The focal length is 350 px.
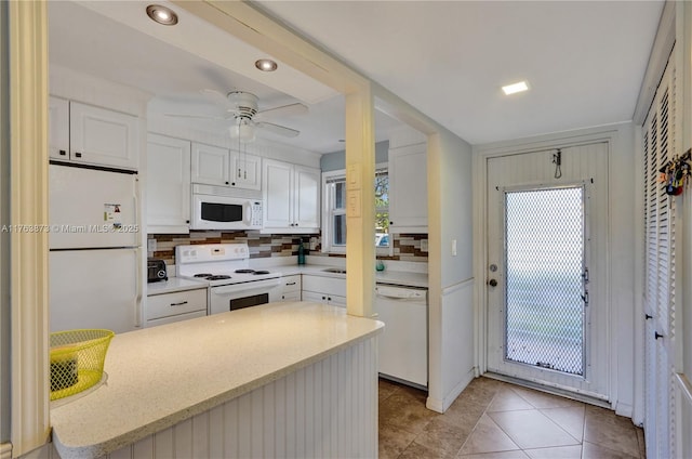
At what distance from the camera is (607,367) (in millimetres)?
2775

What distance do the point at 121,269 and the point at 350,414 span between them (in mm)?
1719

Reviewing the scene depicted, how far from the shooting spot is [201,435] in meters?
1.09

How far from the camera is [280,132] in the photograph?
8.88 feet

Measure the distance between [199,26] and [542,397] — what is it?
348 cm

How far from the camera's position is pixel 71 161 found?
2119mm

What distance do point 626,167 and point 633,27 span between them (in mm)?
1554

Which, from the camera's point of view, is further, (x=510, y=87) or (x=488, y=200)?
(x=488, y=200)

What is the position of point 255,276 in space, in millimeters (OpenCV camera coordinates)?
(-857, 446, 3336)

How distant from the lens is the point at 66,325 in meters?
2.05

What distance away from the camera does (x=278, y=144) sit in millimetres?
3842

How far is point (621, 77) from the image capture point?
1885 mm

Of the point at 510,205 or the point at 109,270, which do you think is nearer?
the point at 109,270

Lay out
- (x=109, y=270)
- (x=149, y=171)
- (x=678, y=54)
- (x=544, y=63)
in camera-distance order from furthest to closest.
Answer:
(x=149, y=171) > (x=109, y=270) > (x=544, y=63) > (x=678, y=54)

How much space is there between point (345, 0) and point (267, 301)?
9.03ft

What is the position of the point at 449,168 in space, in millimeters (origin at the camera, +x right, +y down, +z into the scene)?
(851, -504, 2898)

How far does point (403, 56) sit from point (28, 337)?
171cm

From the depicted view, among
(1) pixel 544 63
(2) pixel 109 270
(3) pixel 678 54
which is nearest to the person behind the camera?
(3) pixel 678 54

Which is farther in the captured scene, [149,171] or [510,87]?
[149,171]

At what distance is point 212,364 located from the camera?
1189 mm

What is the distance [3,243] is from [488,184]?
10.9 ft

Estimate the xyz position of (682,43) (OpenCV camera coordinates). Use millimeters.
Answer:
(1097, -604, 1145)

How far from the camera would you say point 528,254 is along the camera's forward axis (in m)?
3.10
